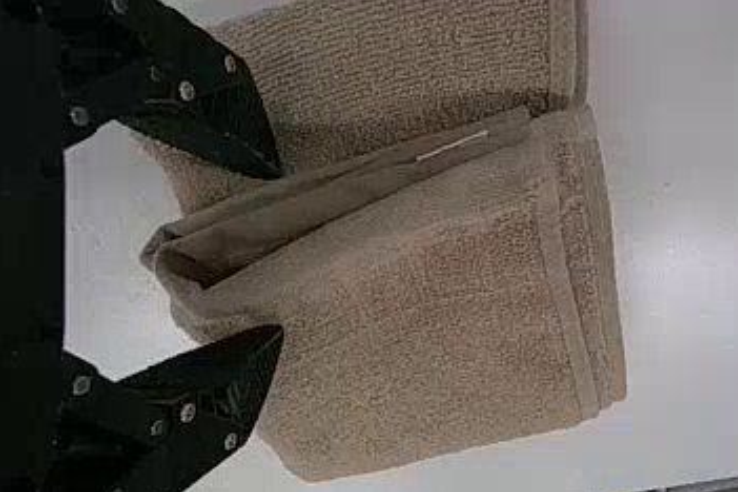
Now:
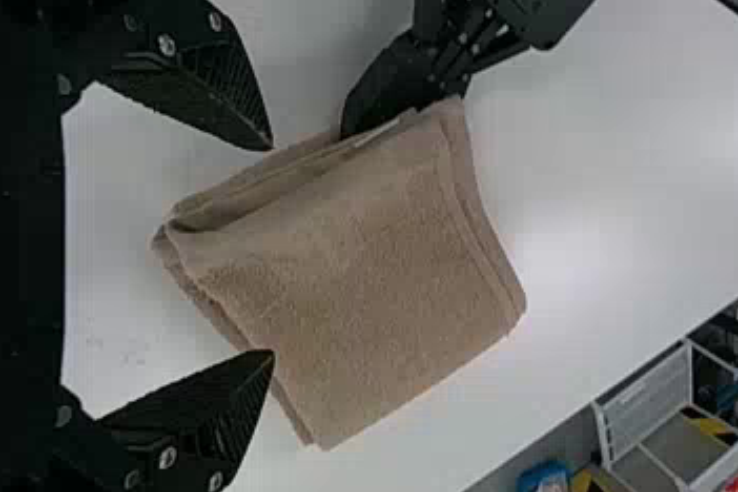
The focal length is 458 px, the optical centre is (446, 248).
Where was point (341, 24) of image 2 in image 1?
out of view
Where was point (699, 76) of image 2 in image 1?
out of view
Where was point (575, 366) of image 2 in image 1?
[680, 438]
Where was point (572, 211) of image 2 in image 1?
out of view
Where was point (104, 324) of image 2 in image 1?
hidden
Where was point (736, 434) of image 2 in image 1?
out of view
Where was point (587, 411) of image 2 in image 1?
hidden
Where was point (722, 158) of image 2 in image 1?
out of view
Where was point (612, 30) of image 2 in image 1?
out of view
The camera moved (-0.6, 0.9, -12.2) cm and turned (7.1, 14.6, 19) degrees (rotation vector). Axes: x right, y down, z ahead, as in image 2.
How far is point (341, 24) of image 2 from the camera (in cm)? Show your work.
Same point in image 1: out of view, so can't triangulate
Estimated depth ~ 27.4 cm
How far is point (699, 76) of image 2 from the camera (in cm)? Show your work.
Same point in image 1: out of view, so can't triangulate
Estimated depth ~ 43.2 cm
